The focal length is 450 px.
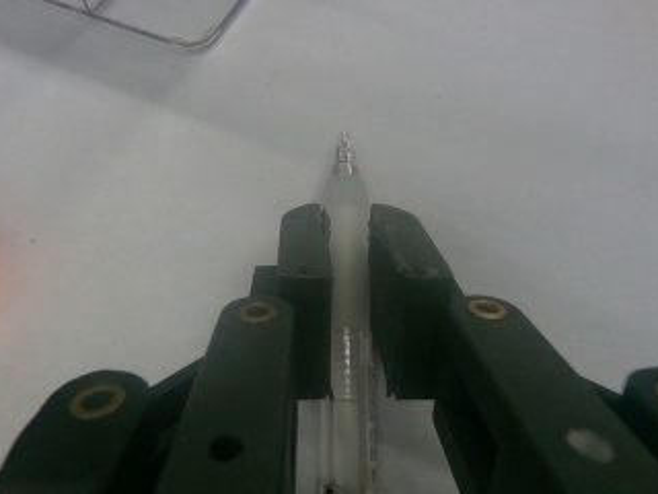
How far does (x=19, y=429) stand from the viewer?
0.314 feet

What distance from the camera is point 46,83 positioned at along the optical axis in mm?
136

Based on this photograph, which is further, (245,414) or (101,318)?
(101,318)

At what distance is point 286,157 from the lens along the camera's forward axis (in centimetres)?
12.6

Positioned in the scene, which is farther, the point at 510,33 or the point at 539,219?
the point at 510,33

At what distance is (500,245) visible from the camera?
0.12m

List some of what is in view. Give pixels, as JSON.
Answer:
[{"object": "clear pen", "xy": [346, 194]}]

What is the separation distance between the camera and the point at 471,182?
124 millimetres

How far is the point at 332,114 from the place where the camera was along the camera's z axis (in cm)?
13.3

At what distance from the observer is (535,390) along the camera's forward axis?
5.8 centimetres

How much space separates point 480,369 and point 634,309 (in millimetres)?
71

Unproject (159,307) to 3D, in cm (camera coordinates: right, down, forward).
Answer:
(-4.1, 1.5, 10.8)

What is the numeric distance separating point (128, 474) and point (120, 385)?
13mm

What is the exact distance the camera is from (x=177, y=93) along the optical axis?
0.14 meters

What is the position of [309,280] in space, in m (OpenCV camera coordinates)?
(-0.003, 0.006, 0.079)

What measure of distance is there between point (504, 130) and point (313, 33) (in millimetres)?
69

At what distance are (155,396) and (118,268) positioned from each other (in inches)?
2.33
